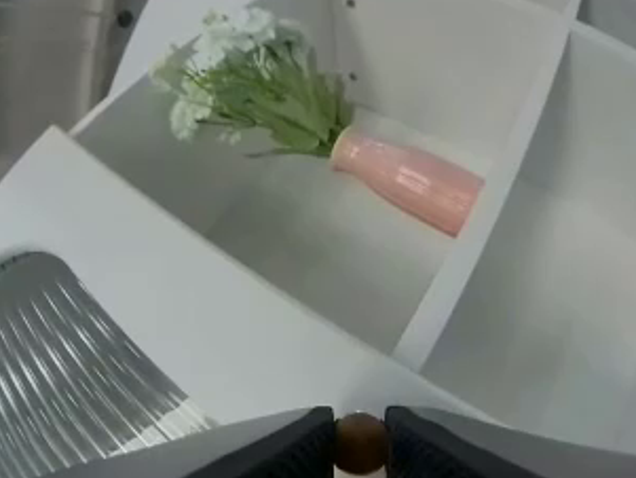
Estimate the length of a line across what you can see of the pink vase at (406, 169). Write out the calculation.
Real size ≈ 5.0 cm
Opposite edges: (391, 202), (417, 149)
Size in pixels = √((417 - 391)² + (202 - 149)²) = 59 px
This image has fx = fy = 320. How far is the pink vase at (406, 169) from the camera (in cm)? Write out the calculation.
Depth = focal length × real size / size in pixels = 320 × 5.0 / 59 = 27.1 cm
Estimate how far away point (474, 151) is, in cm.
47.9
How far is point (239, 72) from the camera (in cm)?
23.0
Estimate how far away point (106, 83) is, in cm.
288.8
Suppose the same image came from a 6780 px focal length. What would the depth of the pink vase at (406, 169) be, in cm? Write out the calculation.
Depth = focal length × real size / size in pixels = 6780 × 5.0 / 59 = 574.6 cm
